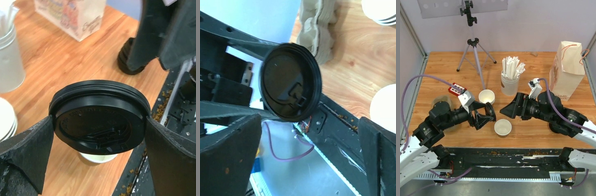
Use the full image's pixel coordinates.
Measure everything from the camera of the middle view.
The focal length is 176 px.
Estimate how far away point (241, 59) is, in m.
0.259
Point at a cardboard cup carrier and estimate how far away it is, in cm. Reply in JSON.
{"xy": [318, 28], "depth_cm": 44.7}
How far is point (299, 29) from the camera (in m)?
0.658
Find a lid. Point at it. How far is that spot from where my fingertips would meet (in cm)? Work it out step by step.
Where the fingertips would meet: at (309, 118), depth ≈ 14.9 cm
Lid: at (290, 81), depth ≈ 20.7 cm
Forward = object depth − fingertip depth = 20.7 − 14.9 = 5.8 cm
Right of the fingertips ≈ -2.4 cm
Down from the fingertips ≈ -3.6 cm
Total distance = √(forward² + right² + down²) = √(5.8² + (-2.4)² + (-3.6)²) = 7.2 cm
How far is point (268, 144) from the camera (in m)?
0.777
